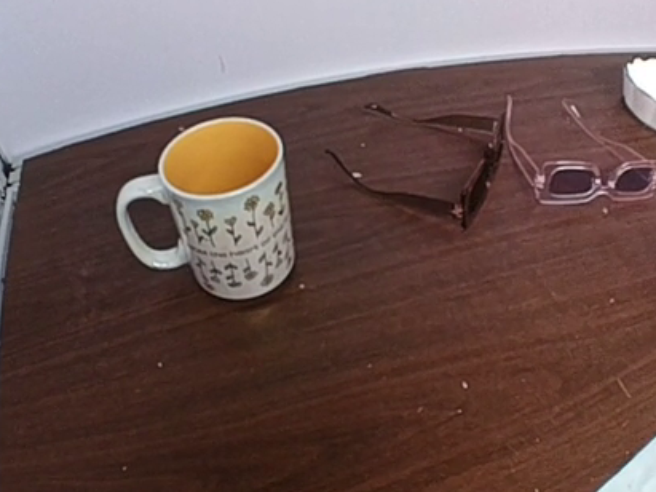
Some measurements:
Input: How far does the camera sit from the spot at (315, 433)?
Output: 354 mm
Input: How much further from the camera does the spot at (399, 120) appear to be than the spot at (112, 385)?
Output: 201 mm
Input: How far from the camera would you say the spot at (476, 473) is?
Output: 329 mm
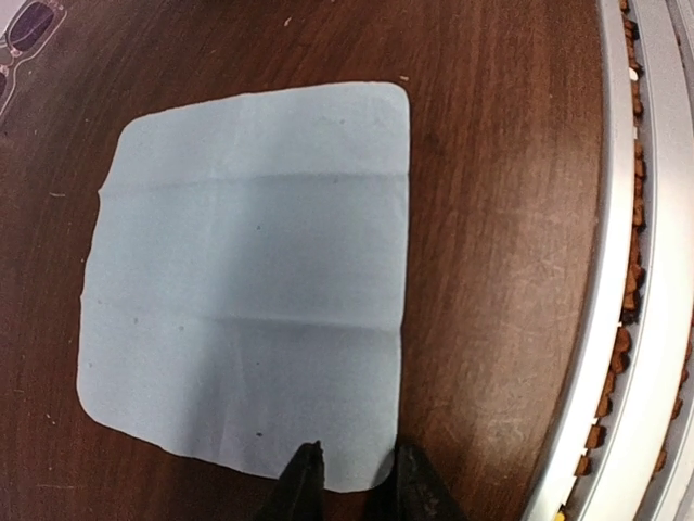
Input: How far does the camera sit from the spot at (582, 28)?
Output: 110 mm
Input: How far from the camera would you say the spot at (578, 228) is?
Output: 98 mm
